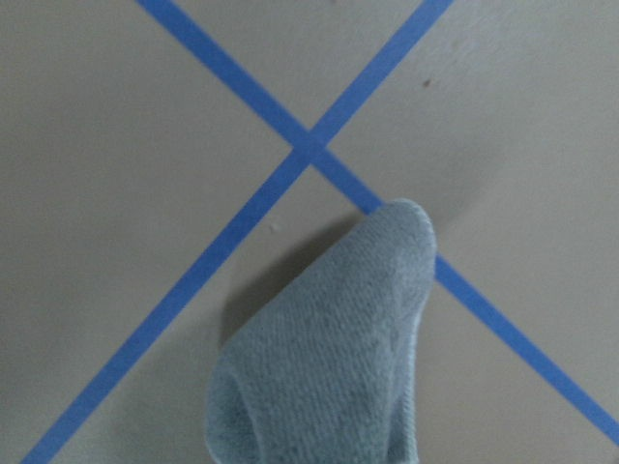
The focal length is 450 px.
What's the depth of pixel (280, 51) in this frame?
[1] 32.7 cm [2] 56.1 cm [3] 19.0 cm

3

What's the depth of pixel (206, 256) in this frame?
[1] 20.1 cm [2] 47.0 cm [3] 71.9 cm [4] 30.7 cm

1

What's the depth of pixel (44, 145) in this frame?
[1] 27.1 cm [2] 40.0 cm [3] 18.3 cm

3

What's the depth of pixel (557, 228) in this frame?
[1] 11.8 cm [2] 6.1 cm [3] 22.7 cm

3

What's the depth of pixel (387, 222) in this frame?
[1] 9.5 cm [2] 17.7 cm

2

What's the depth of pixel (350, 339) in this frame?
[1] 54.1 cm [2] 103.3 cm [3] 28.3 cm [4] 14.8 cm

4

